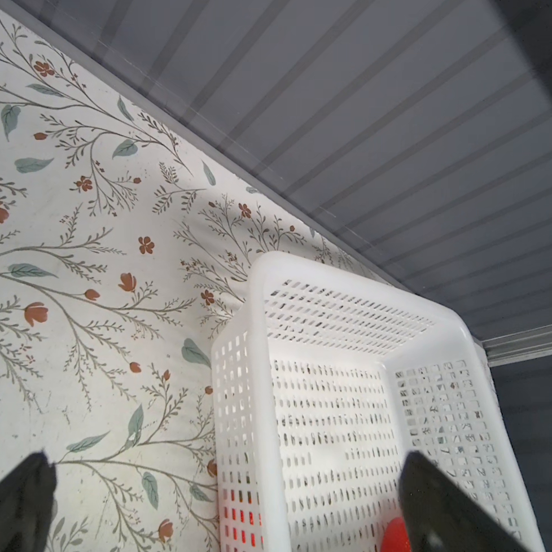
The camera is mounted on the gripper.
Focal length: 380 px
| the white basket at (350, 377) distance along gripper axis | 27.5 centimeters. |
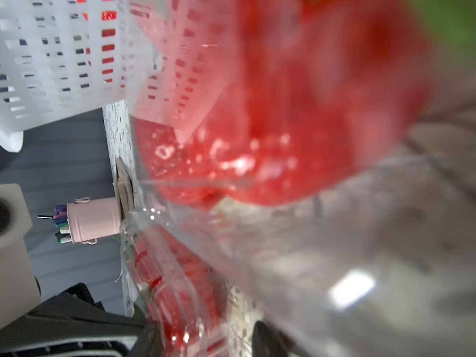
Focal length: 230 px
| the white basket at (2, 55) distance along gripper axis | 6.2 centimeters. |
